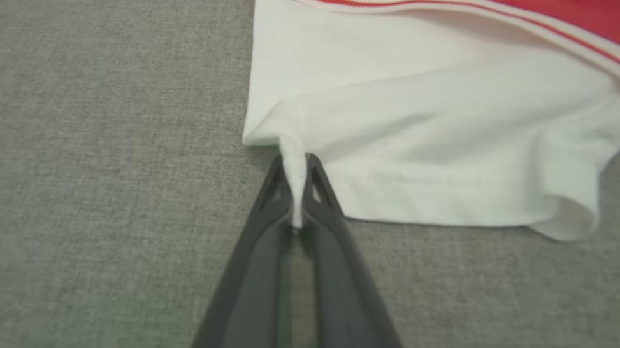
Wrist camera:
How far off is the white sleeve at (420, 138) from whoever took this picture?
9.9 centimetres from the camera.

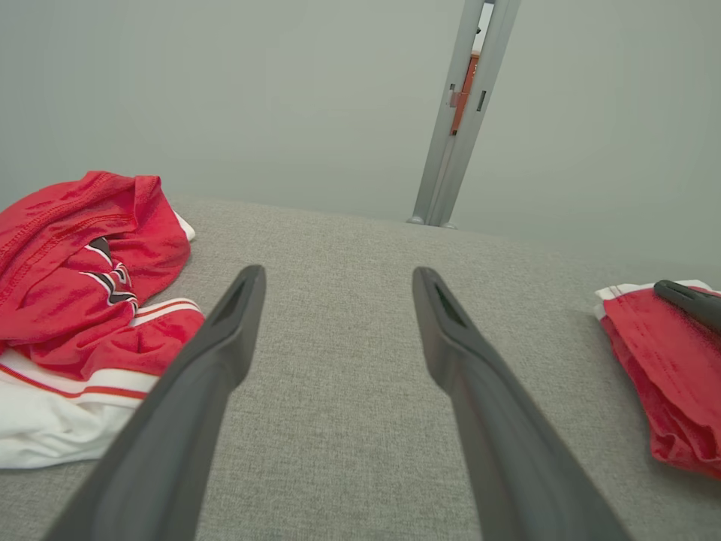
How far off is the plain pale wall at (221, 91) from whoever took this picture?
63.2 centimetres from the camera.

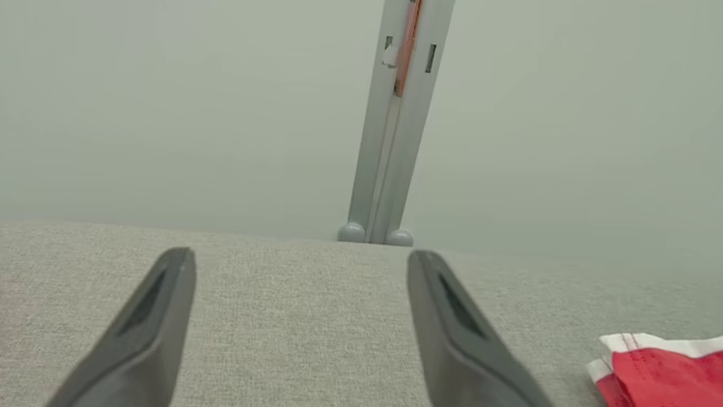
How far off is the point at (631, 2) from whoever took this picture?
70.2 centimetres from the camera.

